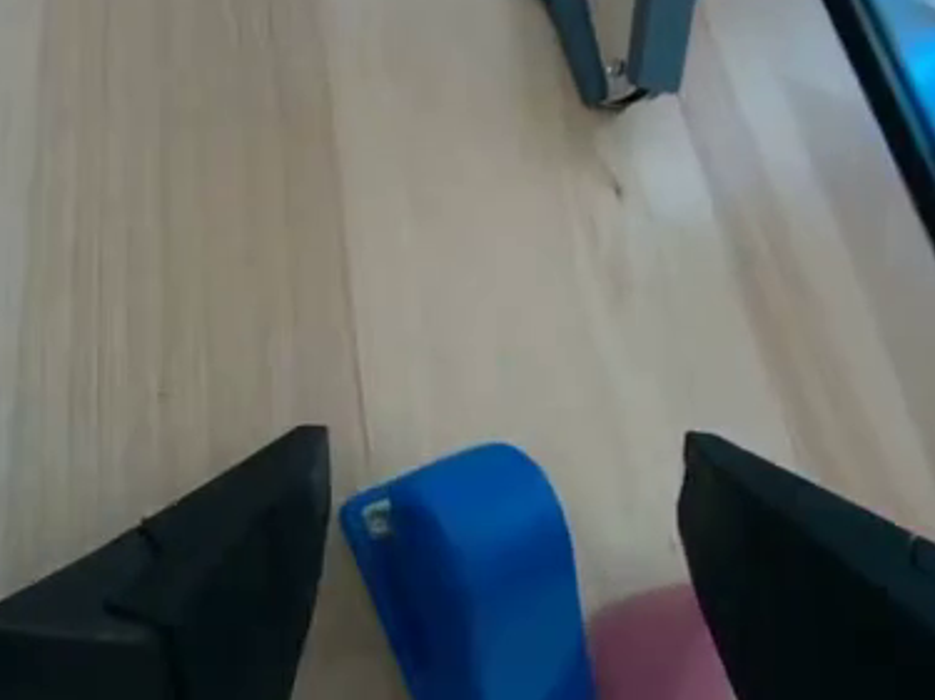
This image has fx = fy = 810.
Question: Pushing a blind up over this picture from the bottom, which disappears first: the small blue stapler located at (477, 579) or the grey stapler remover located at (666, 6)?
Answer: The small blue stapler.

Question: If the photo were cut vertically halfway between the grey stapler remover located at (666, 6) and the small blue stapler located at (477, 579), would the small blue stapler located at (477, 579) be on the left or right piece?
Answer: Left.

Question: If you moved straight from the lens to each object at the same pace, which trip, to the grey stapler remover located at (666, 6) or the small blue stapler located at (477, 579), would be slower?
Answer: The grey stapler remover.

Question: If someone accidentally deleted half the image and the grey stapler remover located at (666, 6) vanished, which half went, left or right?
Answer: Right.

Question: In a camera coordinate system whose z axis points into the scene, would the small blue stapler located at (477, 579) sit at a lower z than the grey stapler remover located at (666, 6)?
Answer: Yes.

